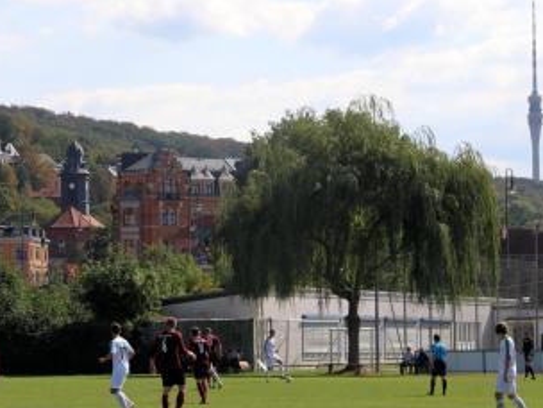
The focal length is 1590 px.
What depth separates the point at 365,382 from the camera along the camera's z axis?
58.2 meters

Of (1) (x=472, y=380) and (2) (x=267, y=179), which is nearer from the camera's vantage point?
(1) (x=472, y=380)

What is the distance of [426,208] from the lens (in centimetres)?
6894

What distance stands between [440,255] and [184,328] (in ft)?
45.1

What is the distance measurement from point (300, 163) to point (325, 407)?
1347 inches

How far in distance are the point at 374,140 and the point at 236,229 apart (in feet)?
23.9

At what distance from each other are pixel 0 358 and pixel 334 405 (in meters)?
38.4

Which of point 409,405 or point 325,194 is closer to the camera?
point 409,405

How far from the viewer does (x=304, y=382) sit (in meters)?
58.1

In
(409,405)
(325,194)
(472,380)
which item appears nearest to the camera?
(409,405)

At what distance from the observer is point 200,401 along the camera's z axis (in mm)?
38884

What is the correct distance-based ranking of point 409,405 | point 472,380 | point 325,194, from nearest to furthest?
point 409,405 → point 472,380 → point 325,194

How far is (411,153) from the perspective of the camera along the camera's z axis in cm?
6996

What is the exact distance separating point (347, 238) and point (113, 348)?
128 ft

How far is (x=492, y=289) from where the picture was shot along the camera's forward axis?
75.3 meters

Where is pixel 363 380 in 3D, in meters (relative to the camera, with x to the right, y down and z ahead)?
(3.49, 6.68, 60.70)

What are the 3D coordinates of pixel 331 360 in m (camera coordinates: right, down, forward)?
(2.90, 7.59, 77.58)

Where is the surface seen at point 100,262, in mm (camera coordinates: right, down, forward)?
(-8211, 2796, 76555)

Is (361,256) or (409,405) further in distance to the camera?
(361,256)

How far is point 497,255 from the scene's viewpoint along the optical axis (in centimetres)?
7068

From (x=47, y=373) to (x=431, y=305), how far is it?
17898 mm

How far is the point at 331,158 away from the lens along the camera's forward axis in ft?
231

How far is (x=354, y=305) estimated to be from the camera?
71.2 m
